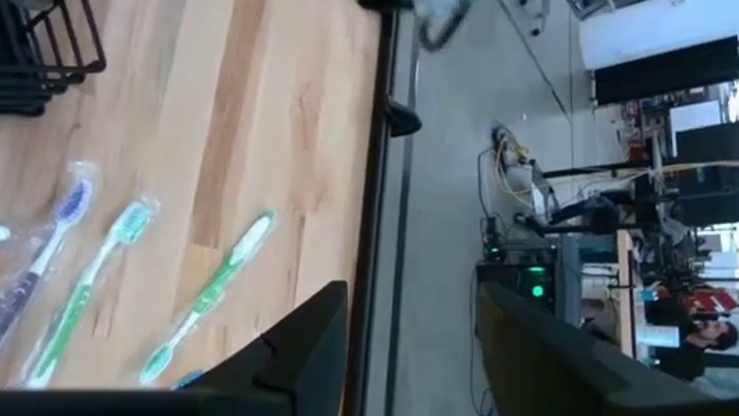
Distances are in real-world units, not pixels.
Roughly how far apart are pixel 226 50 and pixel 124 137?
0.133 meters

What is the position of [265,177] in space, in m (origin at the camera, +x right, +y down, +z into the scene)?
(-0.102, -0.030, 0.442)

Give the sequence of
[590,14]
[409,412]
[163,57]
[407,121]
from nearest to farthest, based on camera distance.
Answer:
1. [163,57]
2. [407,121]
3. [409,412]
4. [590,14]

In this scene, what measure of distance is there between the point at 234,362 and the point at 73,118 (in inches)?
12.36

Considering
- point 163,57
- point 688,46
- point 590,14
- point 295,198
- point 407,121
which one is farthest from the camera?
point 590,14

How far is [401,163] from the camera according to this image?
235.9cm

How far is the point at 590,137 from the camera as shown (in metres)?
5.349

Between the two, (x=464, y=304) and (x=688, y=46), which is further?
(x=688, y=46)

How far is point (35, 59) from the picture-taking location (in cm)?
28.1

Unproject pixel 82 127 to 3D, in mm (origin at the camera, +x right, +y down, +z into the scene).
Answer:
(-198, -56, 312)

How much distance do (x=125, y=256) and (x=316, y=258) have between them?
0.671 ft

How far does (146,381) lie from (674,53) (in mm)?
5468

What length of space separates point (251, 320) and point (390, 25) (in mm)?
447

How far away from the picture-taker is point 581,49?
16.856 ft

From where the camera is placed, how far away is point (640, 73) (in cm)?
470.5

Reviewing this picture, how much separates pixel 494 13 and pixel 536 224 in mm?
1741

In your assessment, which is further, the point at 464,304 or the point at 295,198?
the point at 464,304

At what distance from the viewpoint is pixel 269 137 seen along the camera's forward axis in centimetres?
45.1

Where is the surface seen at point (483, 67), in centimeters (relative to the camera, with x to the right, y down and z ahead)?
(85.2, -104.7, 339.1)

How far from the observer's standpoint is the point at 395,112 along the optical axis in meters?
0.602

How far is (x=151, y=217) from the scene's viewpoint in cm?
34.1

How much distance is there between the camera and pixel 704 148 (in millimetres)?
3278

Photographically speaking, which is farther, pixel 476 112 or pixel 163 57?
pixel 476 112
